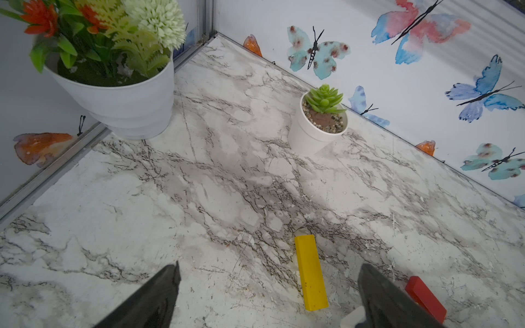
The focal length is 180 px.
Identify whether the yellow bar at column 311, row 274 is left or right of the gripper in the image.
Right.
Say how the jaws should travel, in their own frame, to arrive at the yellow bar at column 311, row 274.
7 cm to the right, 16 cm down, 11 cm forward.
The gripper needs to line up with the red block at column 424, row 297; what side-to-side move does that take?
26 cm to the right.
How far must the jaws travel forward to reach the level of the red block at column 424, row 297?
11 cm.
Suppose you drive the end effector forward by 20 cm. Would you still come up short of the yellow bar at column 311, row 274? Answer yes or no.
No.
